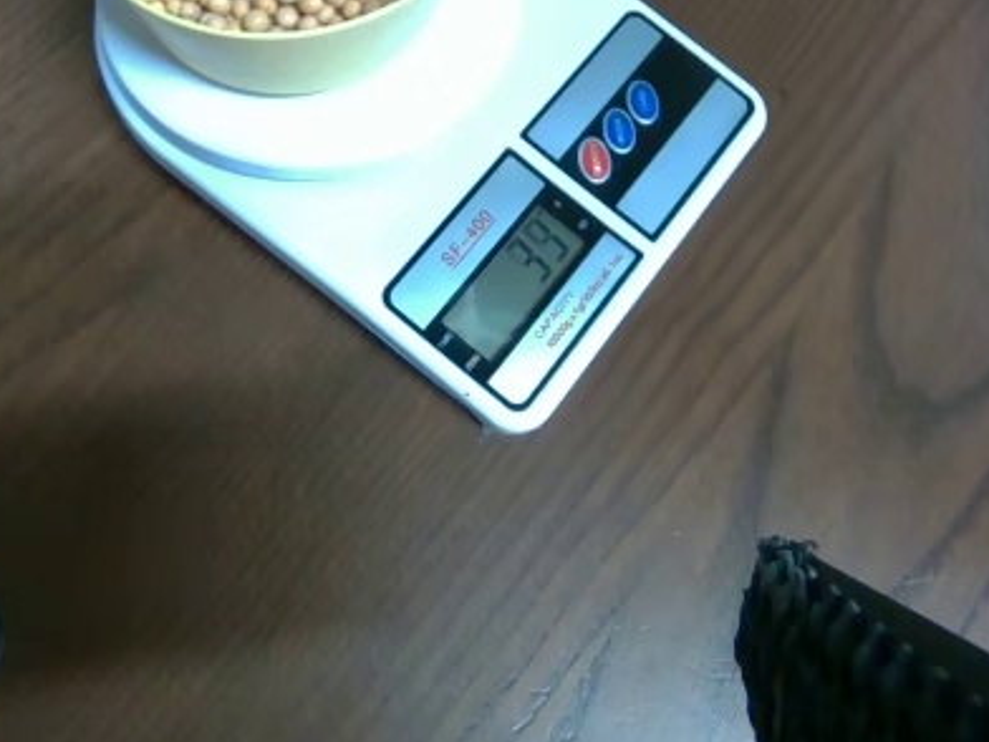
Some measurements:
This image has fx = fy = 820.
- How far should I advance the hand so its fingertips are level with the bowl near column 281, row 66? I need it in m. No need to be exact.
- For the fingertips to be even with the bowl near column 281, row 66, the arm must advance 0.16 metres.
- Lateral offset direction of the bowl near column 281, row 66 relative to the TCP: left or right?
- The bowl near column 281, row 66 lies to the gripper's left.
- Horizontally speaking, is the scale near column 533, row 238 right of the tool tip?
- yes
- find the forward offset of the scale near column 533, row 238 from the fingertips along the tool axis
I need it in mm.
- Only counting the approach direction, the scale near column 533, row 238 is forward of the fingertip plane by 171 millimetres.
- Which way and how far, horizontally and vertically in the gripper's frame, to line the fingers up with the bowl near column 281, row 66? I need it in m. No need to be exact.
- To line the gripper up with the bowl near column 281, row 66 in its own frame, it should move 0.02 metres left and 0.03 metres up.
